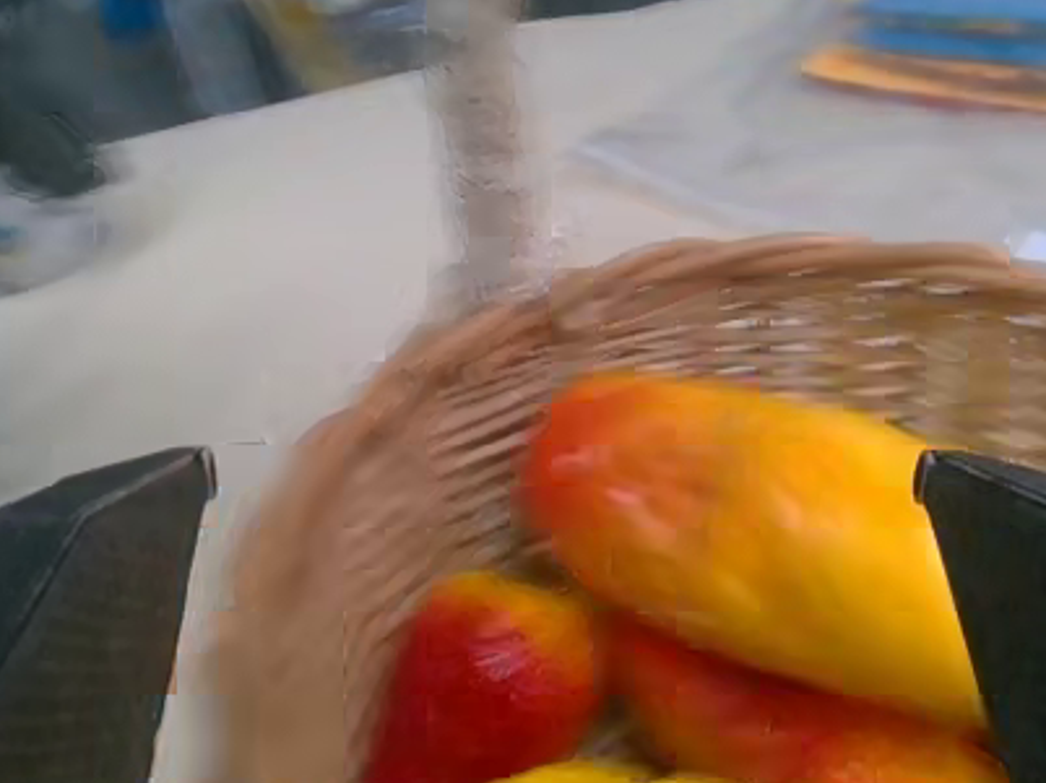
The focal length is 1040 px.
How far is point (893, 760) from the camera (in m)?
0.191
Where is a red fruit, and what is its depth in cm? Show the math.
Position in the image: (487, 688)
Endpoints: (367, 763), (587, 614)
Size in pixels = √((587 - 367)² + (763 - 614)²) = 266 px
True size ≈ 5.5 cm
Depth = focal length · true size / size in pixels = 1040 · 5.5 / 266 = 21.5 cm
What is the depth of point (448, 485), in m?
0.229
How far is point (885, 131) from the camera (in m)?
0.529
